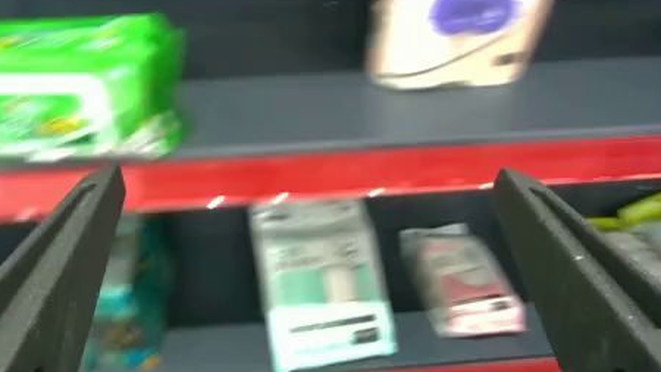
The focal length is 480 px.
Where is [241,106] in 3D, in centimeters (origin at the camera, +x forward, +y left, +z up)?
(47.7, 8.9, 7.7)

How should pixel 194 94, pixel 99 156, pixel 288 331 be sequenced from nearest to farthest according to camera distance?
1. pixel 99 156
2. pixel 194 94
3. pixel 288 331

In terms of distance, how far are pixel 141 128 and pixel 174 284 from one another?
463mm

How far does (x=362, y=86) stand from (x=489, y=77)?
0.419 ft

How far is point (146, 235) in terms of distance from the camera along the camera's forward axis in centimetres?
64.8

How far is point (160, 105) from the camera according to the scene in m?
0.385

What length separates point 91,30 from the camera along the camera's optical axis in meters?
0.361

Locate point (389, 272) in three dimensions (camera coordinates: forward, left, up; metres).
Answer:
(0.842, -0.098, -0.150)

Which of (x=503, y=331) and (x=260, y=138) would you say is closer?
(x=260, y=138)

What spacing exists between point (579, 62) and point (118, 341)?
68.2cm

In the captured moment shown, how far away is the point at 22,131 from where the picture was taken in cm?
36.7

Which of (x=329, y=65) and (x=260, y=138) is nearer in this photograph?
(x=260, y=138)

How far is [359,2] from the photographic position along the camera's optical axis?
0.668 m

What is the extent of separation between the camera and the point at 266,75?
0.536 metres

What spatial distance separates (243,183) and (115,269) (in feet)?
0.891

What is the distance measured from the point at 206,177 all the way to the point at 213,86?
143mm

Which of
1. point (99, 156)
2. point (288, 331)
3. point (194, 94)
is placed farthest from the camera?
point (288, 331)

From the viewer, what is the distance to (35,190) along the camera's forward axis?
1.307ft

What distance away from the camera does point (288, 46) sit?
59.4cm

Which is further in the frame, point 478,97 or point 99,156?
point 478,97

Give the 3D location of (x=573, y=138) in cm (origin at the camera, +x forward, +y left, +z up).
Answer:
(44.9, -20.8, 4.0)

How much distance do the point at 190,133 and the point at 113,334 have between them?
0.368m

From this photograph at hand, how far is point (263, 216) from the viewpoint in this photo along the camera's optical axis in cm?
71.9
